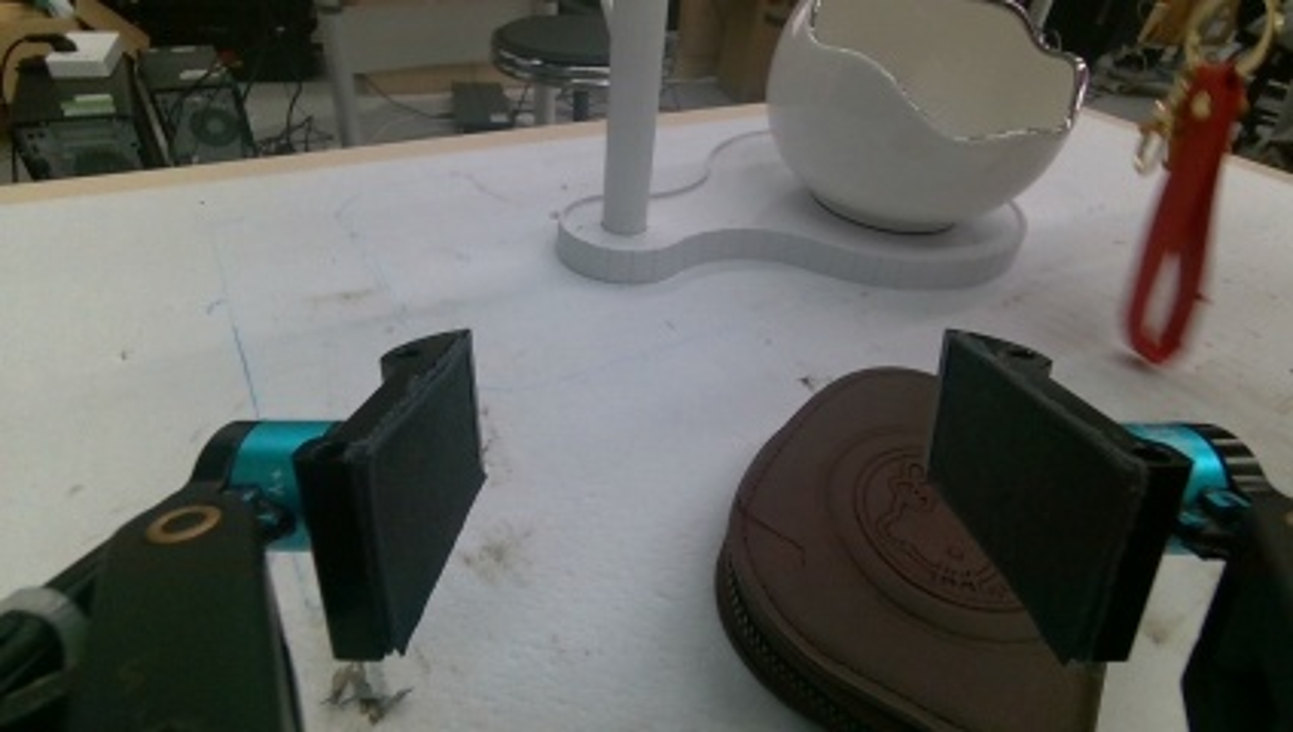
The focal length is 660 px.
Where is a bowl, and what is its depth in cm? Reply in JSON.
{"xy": [934, 68], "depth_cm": 32.8}
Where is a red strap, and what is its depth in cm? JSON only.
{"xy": [1187, 230], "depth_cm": 24.5}
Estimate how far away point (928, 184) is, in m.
0.278
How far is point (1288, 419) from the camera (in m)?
0.252
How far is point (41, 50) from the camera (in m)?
1.214
